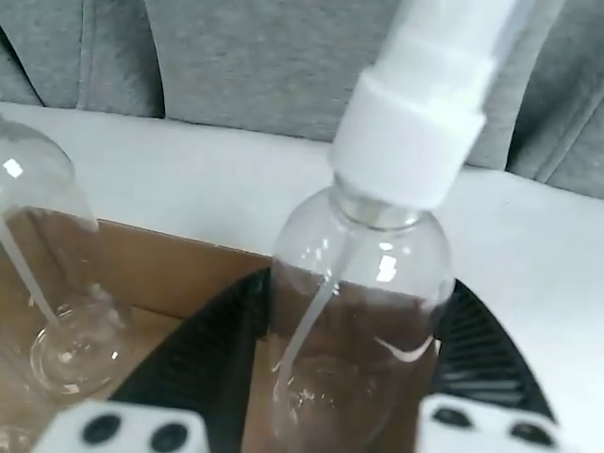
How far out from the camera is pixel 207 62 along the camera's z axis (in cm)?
25.7

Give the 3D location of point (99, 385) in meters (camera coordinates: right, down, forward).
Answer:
(-0.079, 0.066, 0.172)

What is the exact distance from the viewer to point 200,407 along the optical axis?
0.081 m

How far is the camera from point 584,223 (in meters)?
0.258

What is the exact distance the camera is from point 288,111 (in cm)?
27.9

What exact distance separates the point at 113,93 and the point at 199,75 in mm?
69

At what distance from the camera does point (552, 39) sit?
0.203 metres

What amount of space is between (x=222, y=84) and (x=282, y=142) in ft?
0.184

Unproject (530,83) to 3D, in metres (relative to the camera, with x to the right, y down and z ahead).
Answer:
(0.123, -0.072, 0.226)

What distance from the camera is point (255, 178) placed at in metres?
0.268

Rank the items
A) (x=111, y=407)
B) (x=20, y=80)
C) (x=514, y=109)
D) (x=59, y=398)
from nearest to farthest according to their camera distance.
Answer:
(x=111, y=407)
(x=59, y=398)
(x=514, y=109)
(x=20, y=80)

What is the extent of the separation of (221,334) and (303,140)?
0.216m

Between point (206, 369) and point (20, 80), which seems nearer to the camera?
point (206, 369)

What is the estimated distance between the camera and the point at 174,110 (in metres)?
0.291

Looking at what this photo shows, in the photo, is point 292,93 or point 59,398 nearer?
point 59,398

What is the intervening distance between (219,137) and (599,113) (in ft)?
0.738

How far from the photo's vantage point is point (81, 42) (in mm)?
261

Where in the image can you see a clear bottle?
(363,274)
